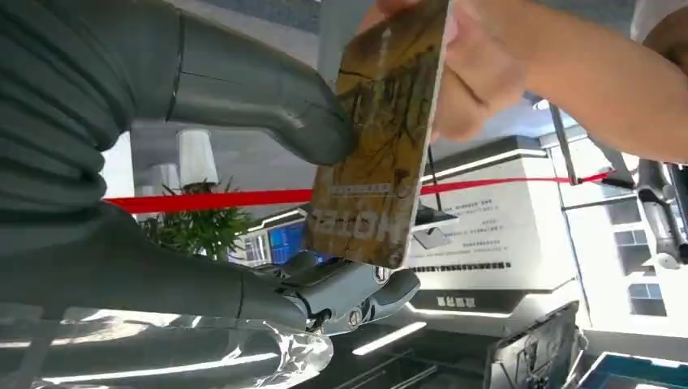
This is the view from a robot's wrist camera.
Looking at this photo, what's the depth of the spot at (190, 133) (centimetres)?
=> It's about 271 cm away.
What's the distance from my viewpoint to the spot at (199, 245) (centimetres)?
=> Around 278 cm.
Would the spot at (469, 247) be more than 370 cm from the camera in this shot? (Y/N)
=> Y
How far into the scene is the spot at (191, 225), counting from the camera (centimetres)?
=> It's 275 cm away.
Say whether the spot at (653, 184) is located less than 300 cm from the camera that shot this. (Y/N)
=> Y
